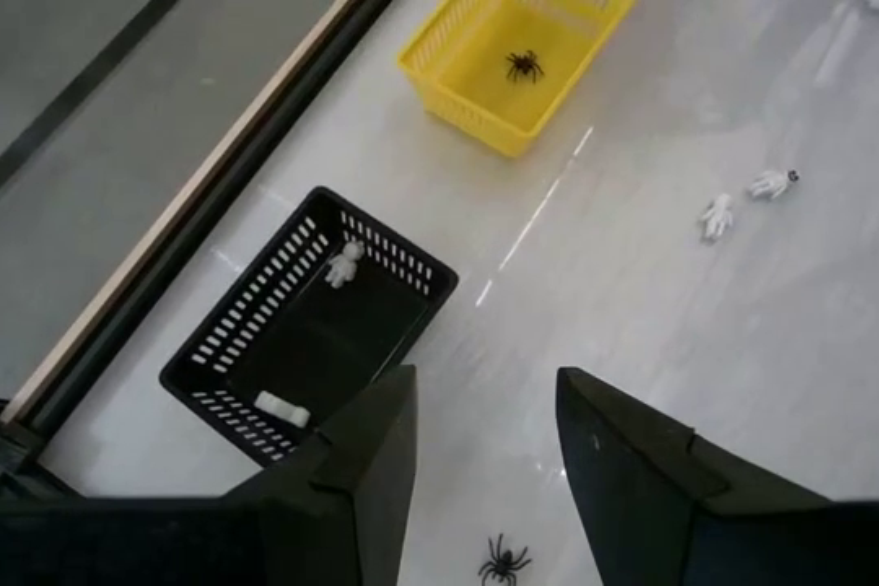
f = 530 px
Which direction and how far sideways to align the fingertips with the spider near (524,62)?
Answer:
right by 5.6 centimeters
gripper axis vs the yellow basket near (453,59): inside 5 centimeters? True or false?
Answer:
false
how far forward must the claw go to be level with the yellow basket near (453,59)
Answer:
36.1 centimeters
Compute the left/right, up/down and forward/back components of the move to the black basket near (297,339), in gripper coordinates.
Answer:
left by 11.0 centimeters, then down by 9.5 centimeters, then forward by 23.6 centimeters
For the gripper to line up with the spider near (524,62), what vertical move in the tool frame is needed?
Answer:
up by 9.0 centimeters
